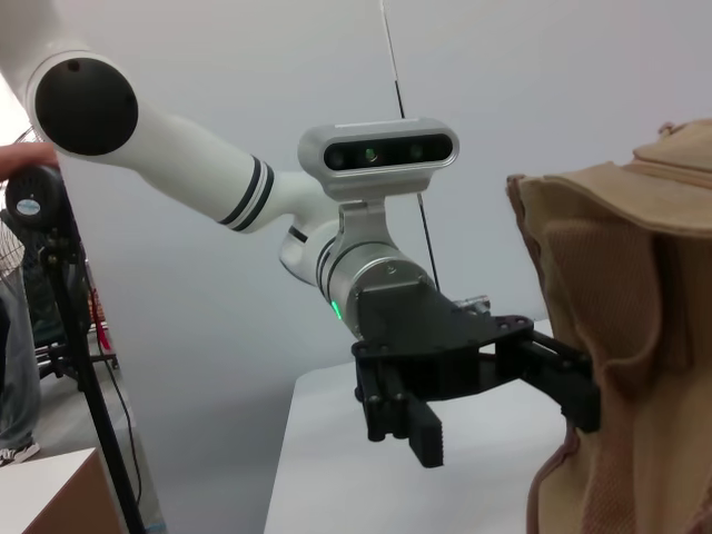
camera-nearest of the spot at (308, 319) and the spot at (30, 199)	the spot at (308, 319)
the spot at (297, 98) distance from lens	0.770 m
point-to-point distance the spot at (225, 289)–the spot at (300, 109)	0.228 m
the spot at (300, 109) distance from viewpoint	0.773 m
